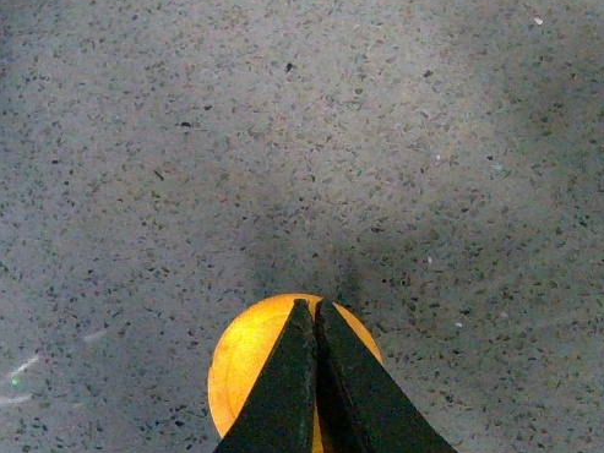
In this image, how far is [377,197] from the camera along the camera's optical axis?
0.583ft

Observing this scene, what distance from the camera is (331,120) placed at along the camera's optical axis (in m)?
0.19

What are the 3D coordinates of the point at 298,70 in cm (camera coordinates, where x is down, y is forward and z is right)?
(-6.4, 19.6, -0.2)

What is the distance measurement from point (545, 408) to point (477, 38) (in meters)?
0.14

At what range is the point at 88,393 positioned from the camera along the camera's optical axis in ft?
0.56

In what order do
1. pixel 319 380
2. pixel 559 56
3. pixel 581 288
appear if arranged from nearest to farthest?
pixel 319 380
pixel 581 288
pixel 559 56

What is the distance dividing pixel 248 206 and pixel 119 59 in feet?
0.30

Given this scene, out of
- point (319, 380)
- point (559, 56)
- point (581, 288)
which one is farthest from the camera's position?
point (559, 56)

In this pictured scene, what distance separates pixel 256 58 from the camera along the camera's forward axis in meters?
0.20

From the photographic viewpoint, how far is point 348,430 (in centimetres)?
7.3

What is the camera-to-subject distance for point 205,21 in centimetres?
20.6

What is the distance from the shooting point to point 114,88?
20.1 centimetres

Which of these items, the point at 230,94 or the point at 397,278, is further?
the point at 230,94

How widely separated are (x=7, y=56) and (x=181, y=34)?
0.09 m

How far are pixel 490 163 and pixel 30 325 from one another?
0.18 m

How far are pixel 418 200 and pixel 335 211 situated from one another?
3.0 cm

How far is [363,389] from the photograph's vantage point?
0.07m

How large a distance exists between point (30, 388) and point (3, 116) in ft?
0.39

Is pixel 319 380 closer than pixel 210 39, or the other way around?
pixel 319 380

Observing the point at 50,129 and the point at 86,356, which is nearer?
the point at 86,356

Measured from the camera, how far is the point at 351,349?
84 millimetres

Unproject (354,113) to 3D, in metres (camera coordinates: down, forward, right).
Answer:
(-0.044, 0.189, 0.020)

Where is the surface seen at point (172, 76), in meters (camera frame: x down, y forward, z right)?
(-0.063, 0.200, -0.055)
